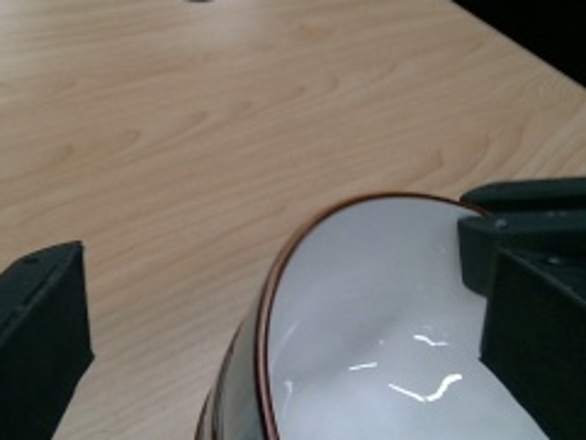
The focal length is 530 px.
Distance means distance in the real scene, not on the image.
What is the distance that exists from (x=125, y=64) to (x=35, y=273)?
32.8 centimetres

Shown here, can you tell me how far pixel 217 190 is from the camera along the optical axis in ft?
1.011

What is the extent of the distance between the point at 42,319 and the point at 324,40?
422mm

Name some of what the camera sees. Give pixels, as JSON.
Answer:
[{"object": "bowl", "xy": [404, 378]}]

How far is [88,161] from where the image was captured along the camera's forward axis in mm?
301

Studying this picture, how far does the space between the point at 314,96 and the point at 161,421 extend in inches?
10.36

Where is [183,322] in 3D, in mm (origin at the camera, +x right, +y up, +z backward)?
(-52, -48, -244)

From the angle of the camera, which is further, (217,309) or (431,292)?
(217,309)

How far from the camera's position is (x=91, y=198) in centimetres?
28.2

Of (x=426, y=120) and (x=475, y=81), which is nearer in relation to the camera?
(x=426, y=120)

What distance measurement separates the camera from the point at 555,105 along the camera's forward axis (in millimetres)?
463

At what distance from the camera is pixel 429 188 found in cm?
35.2

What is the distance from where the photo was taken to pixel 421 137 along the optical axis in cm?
39.0

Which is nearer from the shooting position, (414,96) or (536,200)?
(536,200)

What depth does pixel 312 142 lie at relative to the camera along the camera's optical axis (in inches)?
14.09

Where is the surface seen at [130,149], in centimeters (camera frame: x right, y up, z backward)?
(-9.9, 4.3, -31.5)

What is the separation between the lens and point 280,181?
0.325m
